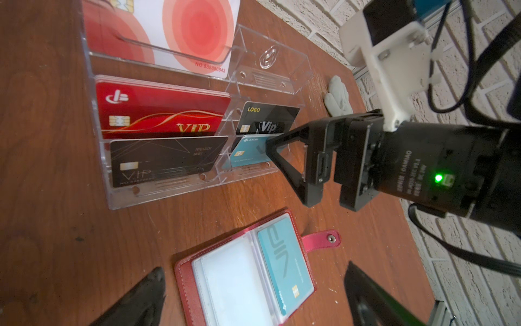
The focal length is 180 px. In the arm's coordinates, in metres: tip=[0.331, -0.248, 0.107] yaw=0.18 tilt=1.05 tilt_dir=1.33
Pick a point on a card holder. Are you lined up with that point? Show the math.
Card holder: at (183, 271)
Spot straight below the gripper: (195, 270)
Offset right in the picture ≈ -0.010 m
Offset up in the picture ≈ 0.000 m
Picture right, in the arm's axes = (cos(yaw), sin(yaw)) = (cos(0.18), sin(0.18)) = (0.984, 0.179)
Picture up, in the arm's axes = (-sin(yaw), cos(yaw)) = (-0.179, 0.984)
Move = offset right × picture right + offset up × picture up = -0.010 × (0.984, 0.179) + 0.000 × (-0.179, 0.984) = (-0.010, -0.002) m
Goal = tip + move = (0.331, -0.248) + (-0.010, -0.002) = (0.321, -0.250) m
Length of the move = √((-0.010)² + (-0.002)²) = 0.010 m
Lined up (within 0.02 m)? 0.010 < 0.02, so yes
